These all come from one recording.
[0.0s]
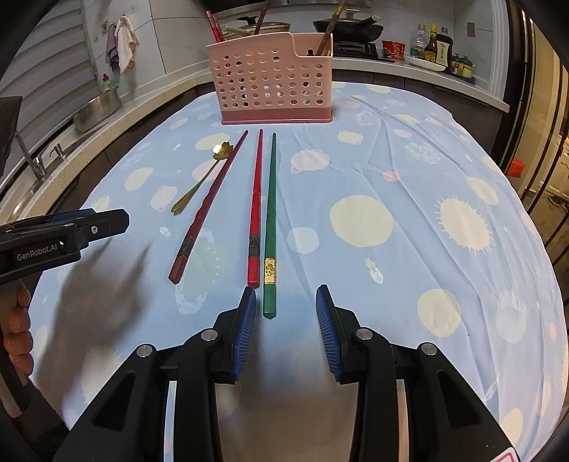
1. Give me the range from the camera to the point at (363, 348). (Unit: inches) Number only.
2.8
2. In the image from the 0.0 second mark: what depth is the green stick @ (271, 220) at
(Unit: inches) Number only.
6.8
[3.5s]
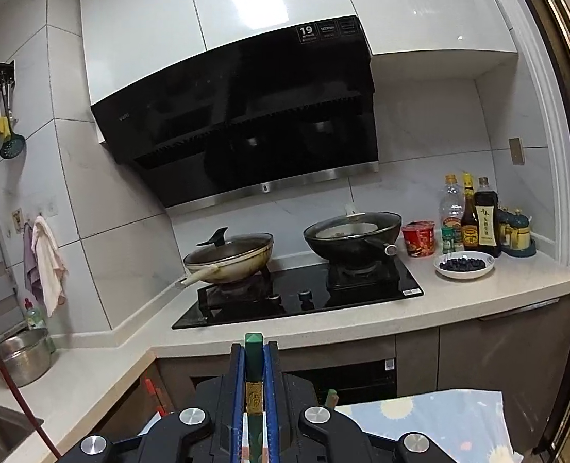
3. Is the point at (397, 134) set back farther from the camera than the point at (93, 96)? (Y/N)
Y
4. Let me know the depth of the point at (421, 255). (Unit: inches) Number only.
43.4
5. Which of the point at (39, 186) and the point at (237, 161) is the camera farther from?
point at (237, 161)
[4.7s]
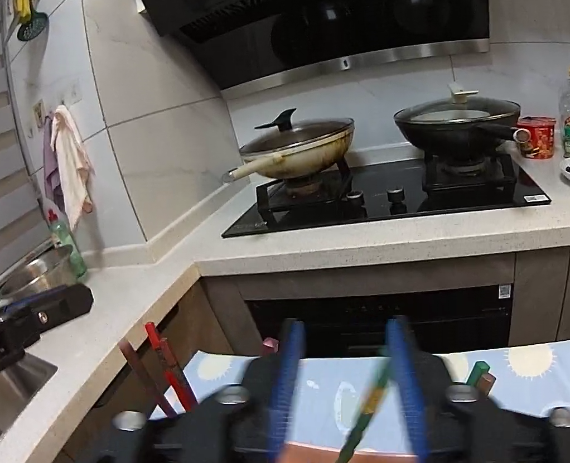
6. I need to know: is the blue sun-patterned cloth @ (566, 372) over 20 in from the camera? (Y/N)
N
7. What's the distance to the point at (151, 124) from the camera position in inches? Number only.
33.9
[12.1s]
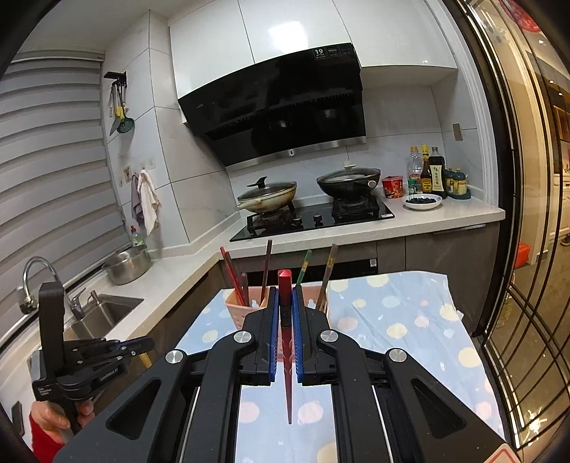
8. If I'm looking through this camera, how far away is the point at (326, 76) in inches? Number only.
30.1
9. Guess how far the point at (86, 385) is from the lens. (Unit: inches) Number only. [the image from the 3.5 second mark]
25.0
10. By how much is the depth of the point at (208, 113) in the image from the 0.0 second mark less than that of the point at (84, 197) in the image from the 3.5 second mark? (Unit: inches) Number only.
18.8
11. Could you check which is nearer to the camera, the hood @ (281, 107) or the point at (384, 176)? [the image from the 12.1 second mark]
hood @ (281, 107)
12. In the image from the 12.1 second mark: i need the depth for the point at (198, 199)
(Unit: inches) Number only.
42.9
